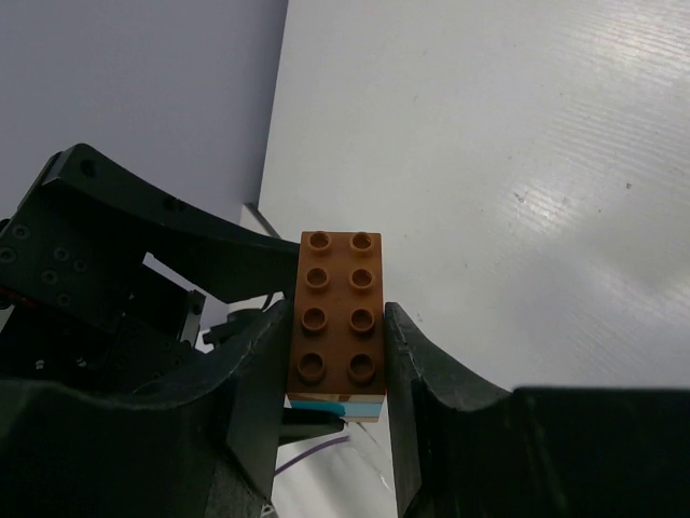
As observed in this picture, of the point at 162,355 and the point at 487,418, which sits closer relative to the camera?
the point at 487,418

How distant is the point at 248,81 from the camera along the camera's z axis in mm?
648

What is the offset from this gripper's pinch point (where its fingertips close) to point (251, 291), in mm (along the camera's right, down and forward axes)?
(-43, -2, 54)

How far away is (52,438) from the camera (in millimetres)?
36

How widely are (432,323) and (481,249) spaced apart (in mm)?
95

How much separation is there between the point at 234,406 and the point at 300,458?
0.66 meters

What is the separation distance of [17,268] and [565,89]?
313mm

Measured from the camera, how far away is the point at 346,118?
484mm

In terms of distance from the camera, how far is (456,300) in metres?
0.38

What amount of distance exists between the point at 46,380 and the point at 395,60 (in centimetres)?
37.8

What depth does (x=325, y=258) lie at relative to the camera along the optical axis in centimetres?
15.8

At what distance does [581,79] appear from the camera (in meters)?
0.27

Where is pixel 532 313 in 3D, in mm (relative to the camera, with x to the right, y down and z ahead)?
(136, 43, 320)

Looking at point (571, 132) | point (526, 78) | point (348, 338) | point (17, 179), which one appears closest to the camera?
point (348, 338)

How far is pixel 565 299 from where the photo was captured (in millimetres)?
297

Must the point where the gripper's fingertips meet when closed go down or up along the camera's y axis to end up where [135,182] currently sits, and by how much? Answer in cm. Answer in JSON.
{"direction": "up", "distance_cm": 4.9}

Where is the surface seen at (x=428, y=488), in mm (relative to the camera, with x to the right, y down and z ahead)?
(12, 36, 66)

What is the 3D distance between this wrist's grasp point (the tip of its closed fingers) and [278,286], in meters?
0.06

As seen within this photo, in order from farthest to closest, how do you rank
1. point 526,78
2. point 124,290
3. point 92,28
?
point 92,28 > point 526,78 > point 124,290

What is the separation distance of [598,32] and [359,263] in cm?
22.9

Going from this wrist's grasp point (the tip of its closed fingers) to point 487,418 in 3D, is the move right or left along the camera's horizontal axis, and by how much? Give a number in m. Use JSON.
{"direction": "right", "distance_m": 0.018}

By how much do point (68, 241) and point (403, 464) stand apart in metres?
0.15

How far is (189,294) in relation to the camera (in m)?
0.22

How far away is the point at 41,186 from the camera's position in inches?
6.14

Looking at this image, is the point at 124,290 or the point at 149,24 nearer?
the point at 124,290

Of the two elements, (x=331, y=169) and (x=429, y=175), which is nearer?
(x=429, y=175)

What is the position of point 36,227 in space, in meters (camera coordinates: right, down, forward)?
(-0.117, -0.011, 0.154)
